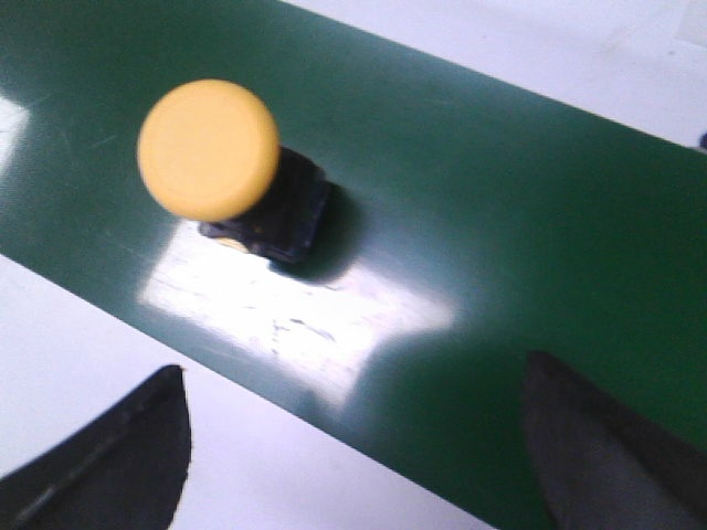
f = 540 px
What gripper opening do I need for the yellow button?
0.036m.
